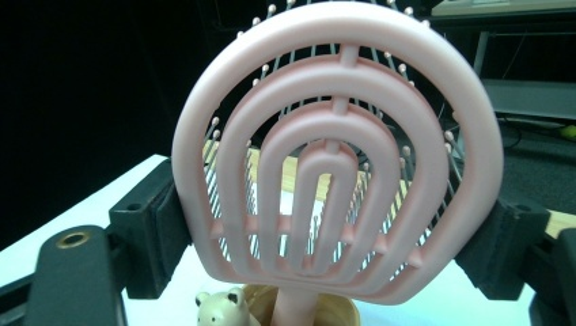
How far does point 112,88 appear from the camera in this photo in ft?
3.585

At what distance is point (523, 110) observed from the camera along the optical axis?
4.273 ft

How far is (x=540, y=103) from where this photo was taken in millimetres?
1260

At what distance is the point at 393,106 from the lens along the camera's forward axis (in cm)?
6.4

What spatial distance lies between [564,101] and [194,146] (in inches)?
65.00

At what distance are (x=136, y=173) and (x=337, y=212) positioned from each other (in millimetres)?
469

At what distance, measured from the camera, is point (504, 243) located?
0.069m

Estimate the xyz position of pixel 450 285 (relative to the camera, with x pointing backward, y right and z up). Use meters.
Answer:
(-0.241, 0.134, -0.101)

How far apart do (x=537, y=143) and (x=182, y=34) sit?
6.019 feet

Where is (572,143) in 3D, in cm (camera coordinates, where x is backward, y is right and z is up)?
(-146.8, 142.5, 9.7)

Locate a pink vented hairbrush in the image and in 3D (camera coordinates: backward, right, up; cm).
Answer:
[333, 156], at (-7.2, 1.1, 0.1)

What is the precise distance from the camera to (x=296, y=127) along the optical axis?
0.069 metres

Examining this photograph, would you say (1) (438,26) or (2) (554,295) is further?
(1) (438,26)

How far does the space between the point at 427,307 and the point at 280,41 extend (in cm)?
24.4

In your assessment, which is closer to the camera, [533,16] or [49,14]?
[533,16]

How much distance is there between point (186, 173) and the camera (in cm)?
7.7

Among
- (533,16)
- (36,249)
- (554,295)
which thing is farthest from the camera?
(533,16)

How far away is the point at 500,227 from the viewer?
0.225ft
